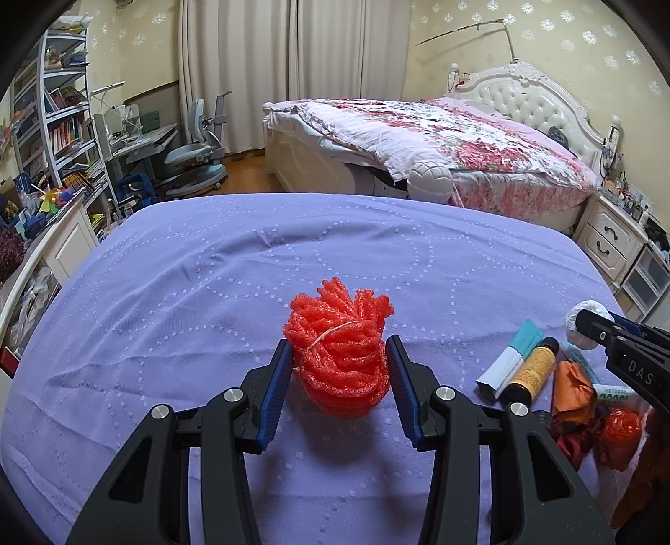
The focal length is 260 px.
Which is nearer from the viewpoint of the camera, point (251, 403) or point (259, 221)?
point (251, 403)

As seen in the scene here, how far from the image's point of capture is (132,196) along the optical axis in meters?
1.143

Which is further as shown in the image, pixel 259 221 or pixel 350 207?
pixel 350 207

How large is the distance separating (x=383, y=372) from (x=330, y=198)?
25.7 centimetres

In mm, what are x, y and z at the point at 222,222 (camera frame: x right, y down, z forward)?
(-136, -70, 277)

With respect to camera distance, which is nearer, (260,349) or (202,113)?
(260,349)

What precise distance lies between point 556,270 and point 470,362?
203 millimetres

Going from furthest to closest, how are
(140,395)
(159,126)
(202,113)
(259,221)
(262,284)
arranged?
(159,126) → (202,113) → (259,221) → (262,284) → (140,395)

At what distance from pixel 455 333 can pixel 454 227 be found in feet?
0.501

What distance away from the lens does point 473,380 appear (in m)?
0.148

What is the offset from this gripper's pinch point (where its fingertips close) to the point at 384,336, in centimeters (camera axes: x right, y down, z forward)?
(3.2, 0.3, 4.3)

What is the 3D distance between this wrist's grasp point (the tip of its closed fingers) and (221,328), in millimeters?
97

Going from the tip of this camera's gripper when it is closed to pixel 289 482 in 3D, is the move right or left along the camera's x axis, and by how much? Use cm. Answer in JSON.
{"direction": "left", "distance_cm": 2.6}

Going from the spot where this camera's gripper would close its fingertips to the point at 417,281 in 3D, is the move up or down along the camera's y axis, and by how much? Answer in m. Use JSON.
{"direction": "up", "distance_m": 0.035}

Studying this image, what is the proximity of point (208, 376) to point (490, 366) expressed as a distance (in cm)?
19.4

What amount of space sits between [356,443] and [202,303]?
0.156m

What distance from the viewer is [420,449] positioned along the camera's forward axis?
0.061m

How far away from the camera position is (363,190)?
0.672 m

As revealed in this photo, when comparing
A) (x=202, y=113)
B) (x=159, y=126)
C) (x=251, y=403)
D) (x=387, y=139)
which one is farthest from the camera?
(x=159, y=126)

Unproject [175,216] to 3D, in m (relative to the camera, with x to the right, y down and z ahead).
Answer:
(-0.229, -0.091, 0.300)

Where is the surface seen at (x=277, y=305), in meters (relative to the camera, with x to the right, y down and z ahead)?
(-0.047, 0.018, 0.192)

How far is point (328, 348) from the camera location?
0.106 m

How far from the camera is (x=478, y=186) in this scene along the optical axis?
538mm

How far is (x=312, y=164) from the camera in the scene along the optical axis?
1023 mm

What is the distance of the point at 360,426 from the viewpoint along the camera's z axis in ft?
0.425

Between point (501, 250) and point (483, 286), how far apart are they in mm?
79

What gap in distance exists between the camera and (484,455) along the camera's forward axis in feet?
0.358
